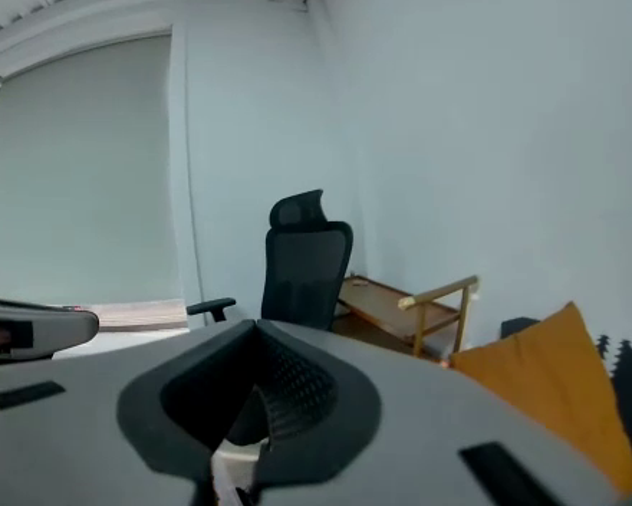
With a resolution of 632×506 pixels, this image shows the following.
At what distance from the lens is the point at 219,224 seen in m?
1.030

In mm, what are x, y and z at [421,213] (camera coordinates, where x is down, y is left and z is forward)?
(-157, -461, 935)

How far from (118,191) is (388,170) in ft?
4.910

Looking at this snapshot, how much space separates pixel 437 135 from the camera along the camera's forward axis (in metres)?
0.768

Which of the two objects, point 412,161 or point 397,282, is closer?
point 412,161

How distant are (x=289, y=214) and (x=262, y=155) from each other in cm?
38.3

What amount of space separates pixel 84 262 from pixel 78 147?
740mm

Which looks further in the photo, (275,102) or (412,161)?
(275,102)

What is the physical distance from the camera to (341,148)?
1250 mm

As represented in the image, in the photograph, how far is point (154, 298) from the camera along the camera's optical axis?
3.480 ft

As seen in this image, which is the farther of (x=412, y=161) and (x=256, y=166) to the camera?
(x=256, y=166)

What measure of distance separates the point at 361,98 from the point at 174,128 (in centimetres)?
105.6

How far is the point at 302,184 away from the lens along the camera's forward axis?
3.869ft

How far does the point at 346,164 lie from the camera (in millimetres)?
1272

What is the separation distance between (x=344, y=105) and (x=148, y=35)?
146.8 cm

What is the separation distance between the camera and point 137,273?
99.8 cm

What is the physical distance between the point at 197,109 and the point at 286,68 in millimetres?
633

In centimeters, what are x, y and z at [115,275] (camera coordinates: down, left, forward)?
(18.0, 114.1, 93.9)

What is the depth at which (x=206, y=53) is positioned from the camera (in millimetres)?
860

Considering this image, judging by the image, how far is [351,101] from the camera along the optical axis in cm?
113.6

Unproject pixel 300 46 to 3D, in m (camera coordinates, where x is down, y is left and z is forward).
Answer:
(-1.359, 0.015, 1.087)
